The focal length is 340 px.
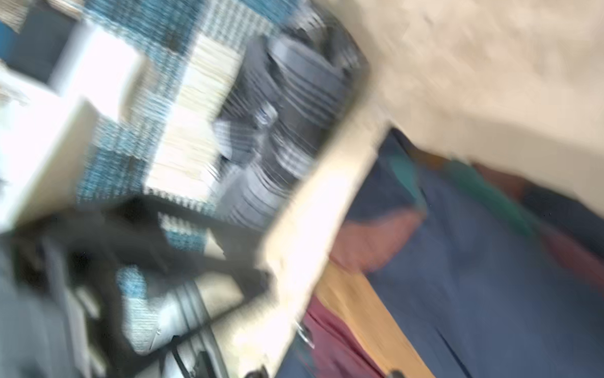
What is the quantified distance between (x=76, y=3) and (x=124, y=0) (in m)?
0.057

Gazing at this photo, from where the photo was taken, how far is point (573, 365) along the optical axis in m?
0.127

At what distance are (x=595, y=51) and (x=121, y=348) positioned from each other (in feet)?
0.892

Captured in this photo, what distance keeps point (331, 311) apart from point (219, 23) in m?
0.486

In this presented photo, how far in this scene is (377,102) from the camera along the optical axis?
32.1 cm

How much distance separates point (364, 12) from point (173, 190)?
433mm

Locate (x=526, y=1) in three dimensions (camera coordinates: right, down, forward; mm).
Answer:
(153, -119, 225)

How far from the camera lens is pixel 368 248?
22.0cm

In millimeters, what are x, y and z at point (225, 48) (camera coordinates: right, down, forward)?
(-123, -215, 577)

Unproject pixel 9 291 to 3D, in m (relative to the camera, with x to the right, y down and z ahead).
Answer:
(-0.095, 0.031, 0.118)

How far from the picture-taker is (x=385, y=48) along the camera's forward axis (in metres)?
0.329

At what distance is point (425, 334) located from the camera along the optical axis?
0.579 ft

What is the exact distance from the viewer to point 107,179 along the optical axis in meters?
0.574

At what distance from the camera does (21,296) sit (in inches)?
4.63

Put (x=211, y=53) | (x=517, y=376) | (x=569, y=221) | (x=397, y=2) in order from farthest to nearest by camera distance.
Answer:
1. (x=211, y=53)
2. (x=397, y=2)
3. (x=569, y=221)
4. (x=517, y=376)

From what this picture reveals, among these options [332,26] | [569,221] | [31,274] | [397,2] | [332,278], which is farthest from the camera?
[332,26]

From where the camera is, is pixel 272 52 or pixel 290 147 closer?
pixel 290 147

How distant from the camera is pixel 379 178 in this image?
0.736 feet

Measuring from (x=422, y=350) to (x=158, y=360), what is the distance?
127mm

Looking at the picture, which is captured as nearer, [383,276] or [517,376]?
[517,376]

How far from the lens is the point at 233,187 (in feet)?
1.402

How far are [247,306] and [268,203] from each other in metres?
0.246
